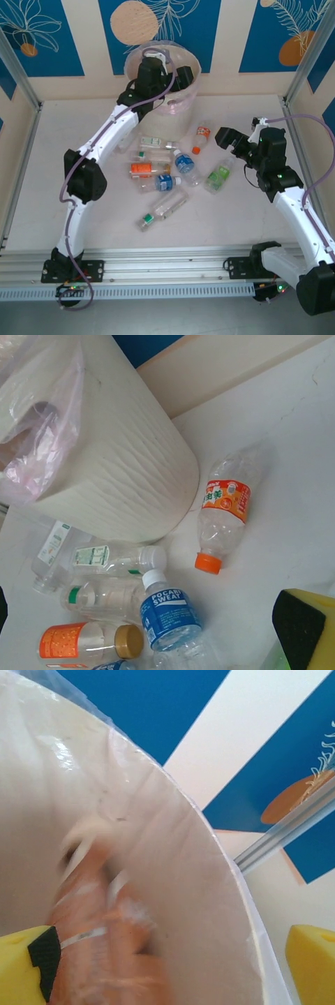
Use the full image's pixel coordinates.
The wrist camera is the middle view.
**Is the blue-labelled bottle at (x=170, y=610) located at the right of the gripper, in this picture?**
yes

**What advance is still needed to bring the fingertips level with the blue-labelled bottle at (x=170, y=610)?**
14.7 centimetres

